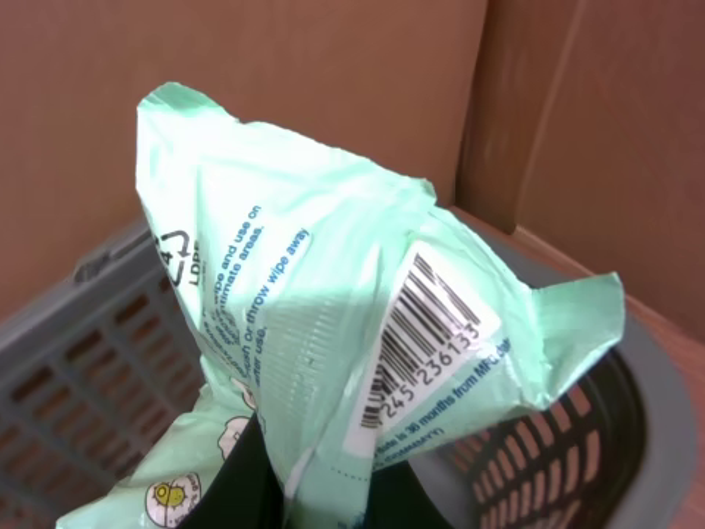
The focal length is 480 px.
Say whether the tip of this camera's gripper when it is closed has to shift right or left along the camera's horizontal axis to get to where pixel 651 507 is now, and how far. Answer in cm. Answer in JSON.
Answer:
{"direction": "right", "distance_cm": 12.3}

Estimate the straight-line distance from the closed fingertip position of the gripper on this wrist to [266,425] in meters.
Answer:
0.022

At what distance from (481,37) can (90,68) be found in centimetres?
46.1

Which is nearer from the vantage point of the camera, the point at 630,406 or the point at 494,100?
the point at 630,406

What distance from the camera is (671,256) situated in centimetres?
53.9

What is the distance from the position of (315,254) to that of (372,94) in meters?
0.422

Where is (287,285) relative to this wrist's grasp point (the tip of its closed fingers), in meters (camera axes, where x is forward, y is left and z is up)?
(-0.020, 0.002, 0.031)

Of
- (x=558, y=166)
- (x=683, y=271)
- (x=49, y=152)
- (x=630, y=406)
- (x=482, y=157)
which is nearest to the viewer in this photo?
(x=630, y=406)

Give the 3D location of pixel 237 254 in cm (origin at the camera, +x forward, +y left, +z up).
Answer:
(7.8, 1.9, 0.2)

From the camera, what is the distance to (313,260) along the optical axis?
0.075m

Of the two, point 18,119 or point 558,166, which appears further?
point 558,166

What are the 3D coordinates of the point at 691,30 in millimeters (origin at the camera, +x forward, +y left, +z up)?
(409, -276, 192)

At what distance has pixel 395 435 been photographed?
73 millimetres

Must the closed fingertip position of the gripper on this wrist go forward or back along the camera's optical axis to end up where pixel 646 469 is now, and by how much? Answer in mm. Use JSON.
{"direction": "forward", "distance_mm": 103}

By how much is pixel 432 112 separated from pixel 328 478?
21.80 inches

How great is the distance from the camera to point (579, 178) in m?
0.573

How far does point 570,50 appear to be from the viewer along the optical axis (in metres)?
0.494

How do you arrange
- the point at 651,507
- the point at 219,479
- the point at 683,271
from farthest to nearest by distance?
the point at 683,271 > the point at 651,507 > the point at 219,479

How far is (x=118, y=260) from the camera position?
0.970 feet

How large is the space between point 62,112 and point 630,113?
0.494 m

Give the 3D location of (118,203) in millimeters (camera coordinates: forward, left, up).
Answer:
(304, 155, 40)

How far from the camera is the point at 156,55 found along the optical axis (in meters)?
0.272

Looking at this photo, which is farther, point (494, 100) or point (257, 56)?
point (494, 100)

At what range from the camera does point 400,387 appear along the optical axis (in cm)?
7.2

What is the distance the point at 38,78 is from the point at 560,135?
0.520 m

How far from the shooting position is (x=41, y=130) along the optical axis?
0.795 feet
